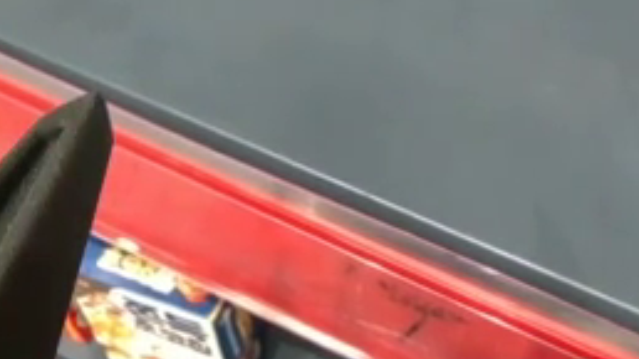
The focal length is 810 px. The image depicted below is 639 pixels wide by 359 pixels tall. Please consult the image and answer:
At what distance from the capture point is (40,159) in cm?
10.8

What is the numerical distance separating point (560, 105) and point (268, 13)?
4.14 inches

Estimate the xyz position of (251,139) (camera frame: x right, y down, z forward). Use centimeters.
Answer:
(-2.1, -1.3, 25.4)

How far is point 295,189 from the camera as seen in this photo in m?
0.248

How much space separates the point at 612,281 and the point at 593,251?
0.034ft

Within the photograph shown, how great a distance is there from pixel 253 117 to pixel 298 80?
2.1cm

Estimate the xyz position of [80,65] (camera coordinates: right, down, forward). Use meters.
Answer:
(-0.079, -0.038, 0.271)

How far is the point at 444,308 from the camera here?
0.245 m

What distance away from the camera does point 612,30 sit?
0.282 metres

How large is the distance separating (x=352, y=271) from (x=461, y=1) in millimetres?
107

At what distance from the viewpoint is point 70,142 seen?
109mm

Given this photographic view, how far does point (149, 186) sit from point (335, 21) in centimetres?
8.5

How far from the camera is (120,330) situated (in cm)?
57.2

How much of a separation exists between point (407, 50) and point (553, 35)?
2.09 inches

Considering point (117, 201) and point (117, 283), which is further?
point (117, 283)

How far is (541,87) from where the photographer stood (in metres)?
0.266

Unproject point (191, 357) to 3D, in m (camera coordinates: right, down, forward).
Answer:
(-0.085, 0.119, 0.552)

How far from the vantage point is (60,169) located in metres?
0.105

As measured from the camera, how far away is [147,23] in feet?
0.924

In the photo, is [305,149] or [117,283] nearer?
[305,149]
